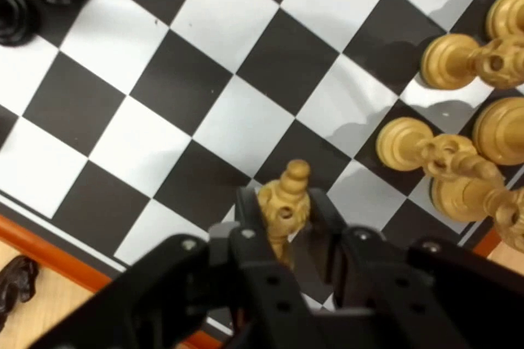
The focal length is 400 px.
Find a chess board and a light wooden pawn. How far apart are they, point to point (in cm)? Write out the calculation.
Chess board: at (208, 77), depth ≈ 20.6 cm
Light wooden pawn: at (410, 149), depth ≈ 20.0 cm
Offset across the image ≈ 10.8 cm
Depth offset = 20.6 - 20.0 = 0.6 cm
Straight-line distance = √(offset across the image² + depth offset²) = √(10.8² + 0.6²) = 10.8 cm
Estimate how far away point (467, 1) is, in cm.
20.3
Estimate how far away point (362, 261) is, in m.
0.11
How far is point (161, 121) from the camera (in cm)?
21.0
